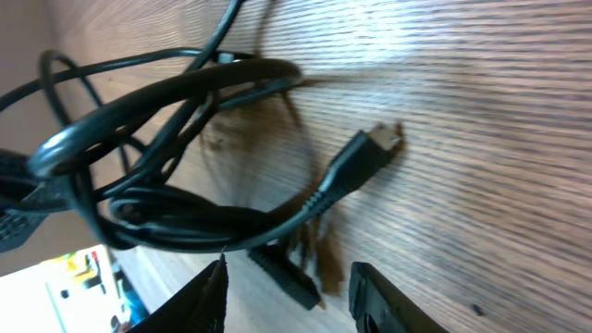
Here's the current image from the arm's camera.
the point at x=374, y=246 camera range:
13.2 cm
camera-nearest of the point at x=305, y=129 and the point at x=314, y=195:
The point at x=314, y=195
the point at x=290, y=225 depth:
13.2 cm
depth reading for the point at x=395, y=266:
12.6 cm
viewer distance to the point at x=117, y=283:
204.2 cm
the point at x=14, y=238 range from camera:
17.5 cm
